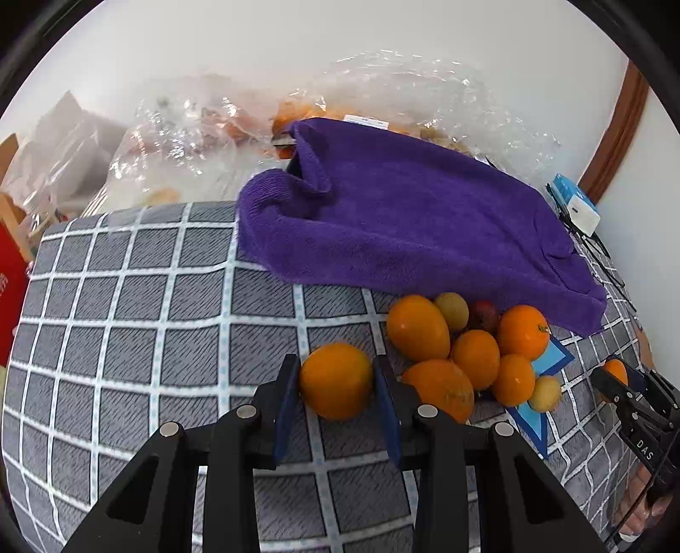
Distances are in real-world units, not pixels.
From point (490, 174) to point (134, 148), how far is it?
412 mm

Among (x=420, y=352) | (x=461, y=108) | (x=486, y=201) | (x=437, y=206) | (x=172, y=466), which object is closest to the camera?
(x=172, y=466)

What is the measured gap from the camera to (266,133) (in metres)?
0.207

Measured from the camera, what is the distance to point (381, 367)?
103 mm

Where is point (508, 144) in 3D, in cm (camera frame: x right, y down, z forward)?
(28.9, -25.3, 31.5)

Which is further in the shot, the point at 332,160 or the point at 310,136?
the point at 332,160

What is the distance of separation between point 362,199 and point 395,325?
0.128 metres

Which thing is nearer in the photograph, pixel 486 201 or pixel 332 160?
pixel 332 160

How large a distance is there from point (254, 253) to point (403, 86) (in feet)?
1.119

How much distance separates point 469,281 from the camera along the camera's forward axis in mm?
150

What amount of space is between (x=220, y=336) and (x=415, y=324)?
103mm

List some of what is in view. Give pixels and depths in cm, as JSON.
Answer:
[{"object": "smooth orange fruit", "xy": [335, 380], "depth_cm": 10.0}, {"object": "purple towel", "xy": [404, 212], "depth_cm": 21.4}, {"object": "grey checked cloth", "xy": [127, 319], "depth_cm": 12.2}]

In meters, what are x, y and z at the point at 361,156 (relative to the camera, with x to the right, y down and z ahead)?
(0.027, -0.154, 0.261)

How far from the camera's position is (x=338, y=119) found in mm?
278

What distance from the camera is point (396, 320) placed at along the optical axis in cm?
13.3

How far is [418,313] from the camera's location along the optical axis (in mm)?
130

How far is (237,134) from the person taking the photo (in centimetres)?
20.6

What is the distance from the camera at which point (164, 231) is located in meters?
0.158
